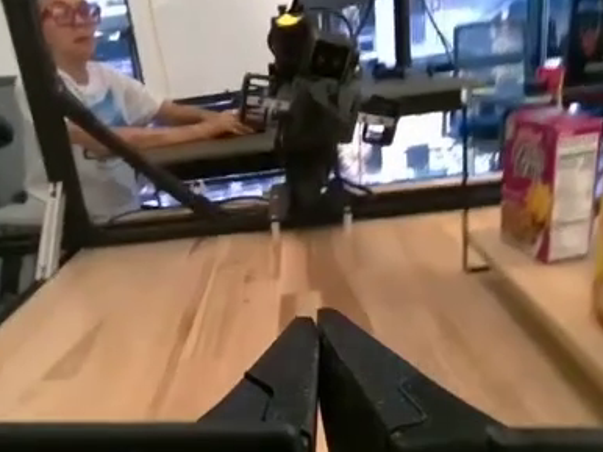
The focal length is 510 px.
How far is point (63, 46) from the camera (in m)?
1.382
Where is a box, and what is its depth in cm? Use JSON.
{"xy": [552, 136], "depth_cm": 41.4}
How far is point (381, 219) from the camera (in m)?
0.760
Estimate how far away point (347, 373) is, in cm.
7.6
